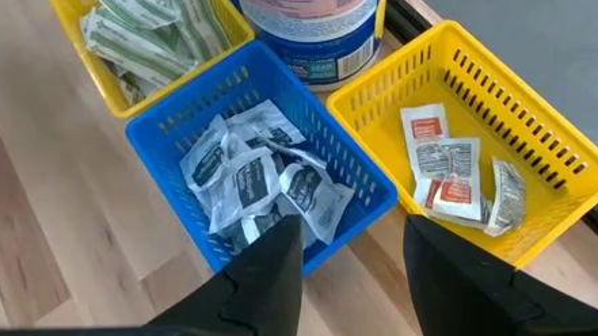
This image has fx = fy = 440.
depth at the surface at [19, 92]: 38.8 cm
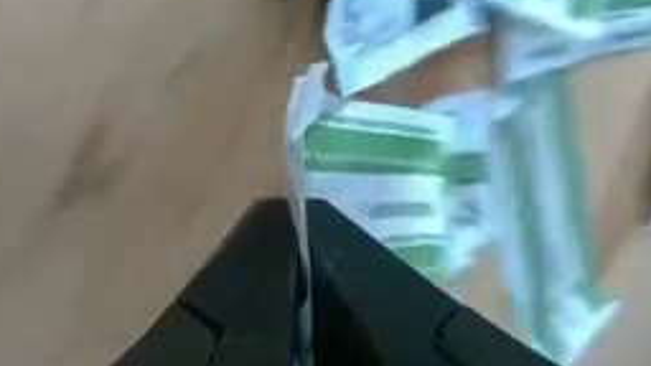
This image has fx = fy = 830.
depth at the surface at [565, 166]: 20.2 cm
